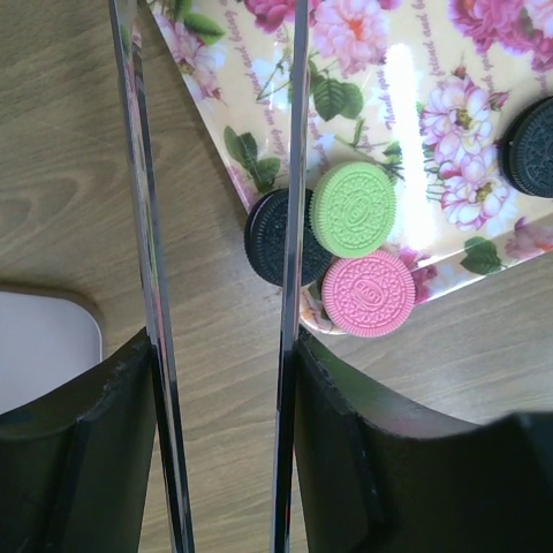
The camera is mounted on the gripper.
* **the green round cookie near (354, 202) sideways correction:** 6 cm to the right
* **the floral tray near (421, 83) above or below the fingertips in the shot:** Above
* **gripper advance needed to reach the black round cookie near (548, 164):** 9 cm
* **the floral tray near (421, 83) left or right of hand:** Right
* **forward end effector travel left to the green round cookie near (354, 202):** 8 cm
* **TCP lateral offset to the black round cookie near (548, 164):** 15 cm to the right
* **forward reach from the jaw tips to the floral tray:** 11 cm
